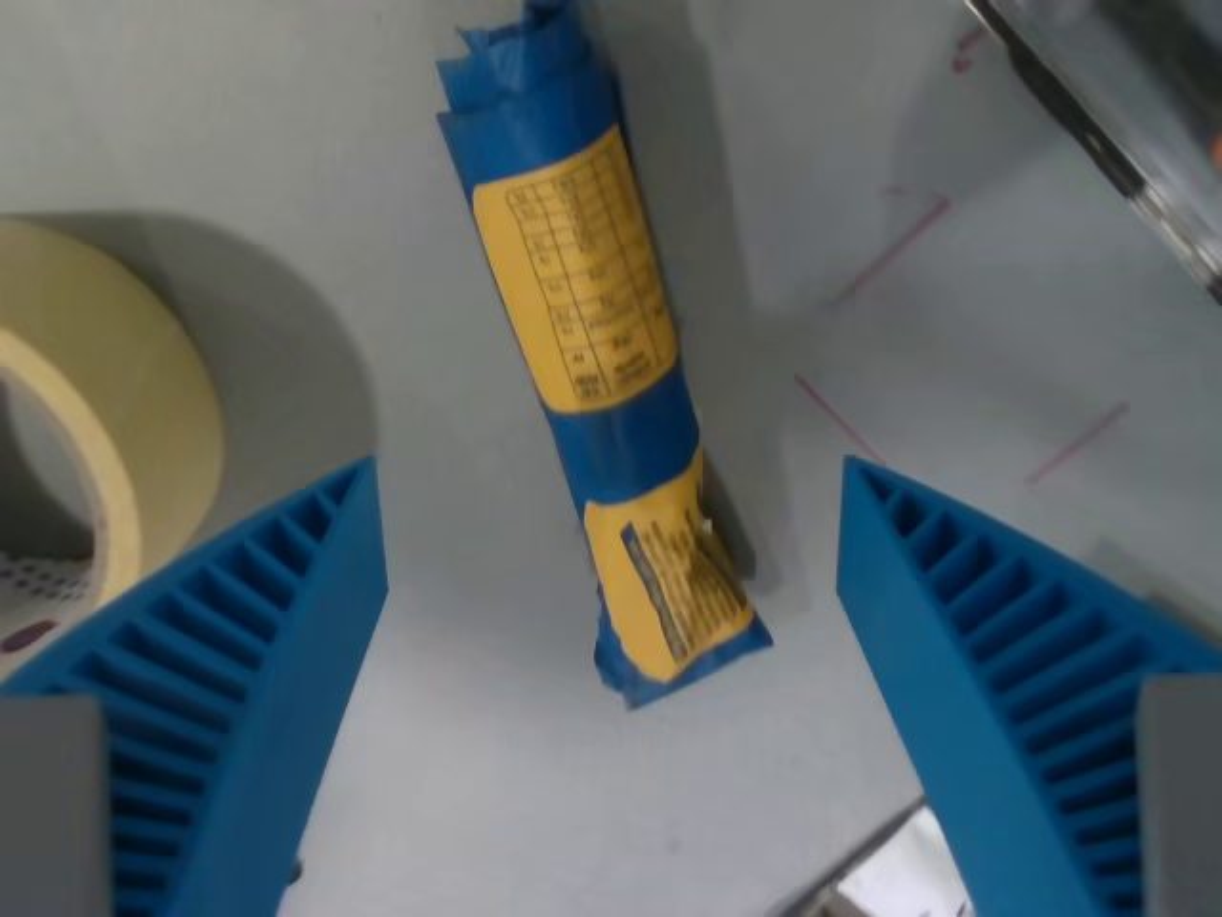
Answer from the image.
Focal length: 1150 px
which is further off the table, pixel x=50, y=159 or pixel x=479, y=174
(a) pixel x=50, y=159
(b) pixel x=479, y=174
(b)
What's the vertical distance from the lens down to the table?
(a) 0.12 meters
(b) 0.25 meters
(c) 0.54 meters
(b)
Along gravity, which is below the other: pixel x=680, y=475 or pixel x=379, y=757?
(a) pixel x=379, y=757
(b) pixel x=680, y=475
(a)
